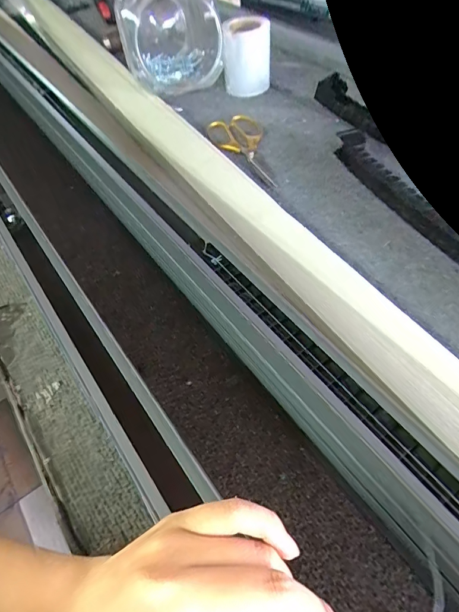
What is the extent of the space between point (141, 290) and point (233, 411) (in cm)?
18.8

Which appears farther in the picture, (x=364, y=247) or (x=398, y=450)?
(x=364, y=247)

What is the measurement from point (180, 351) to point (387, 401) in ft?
0.667

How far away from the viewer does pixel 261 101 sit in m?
0.734

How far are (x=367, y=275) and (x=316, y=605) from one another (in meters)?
0.355

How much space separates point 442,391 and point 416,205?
261 millimetres

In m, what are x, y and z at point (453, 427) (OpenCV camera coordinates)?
(0.174, 0.095, 0.299)

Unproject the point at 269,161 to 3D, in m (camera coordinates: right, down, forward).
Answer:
(0.062, -0.225, 0.599)

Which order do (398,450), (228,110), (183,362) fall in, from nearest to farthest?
(398,450) < (183,362) < (228,110)

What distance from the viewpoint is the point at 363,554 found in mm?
287

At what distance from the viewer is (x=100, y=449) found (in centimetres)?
34.7

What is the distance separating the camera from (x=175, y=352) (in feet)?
1.320

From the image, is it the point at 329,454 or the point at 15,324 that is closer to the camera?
the point at 329,454

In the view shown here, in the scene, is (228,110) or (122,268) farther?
(228,110)

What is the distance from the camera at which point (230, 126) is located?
66.6cm

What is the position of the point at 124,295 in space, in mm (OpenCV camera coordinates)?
(-125, -13, 456)

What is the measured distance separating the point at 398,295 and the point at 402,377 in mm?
128

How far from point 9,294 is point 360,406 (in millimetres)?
419

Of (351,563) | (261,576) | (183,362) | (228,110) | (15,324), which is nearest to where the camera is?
(261,576)

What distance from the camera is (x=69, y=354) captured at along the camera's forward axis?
0.410 metres

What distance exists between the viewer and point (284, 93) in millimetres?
734

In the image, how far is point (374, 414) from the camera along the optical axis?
0.343 meters

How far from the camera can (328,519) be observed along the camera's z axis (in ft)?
0.986
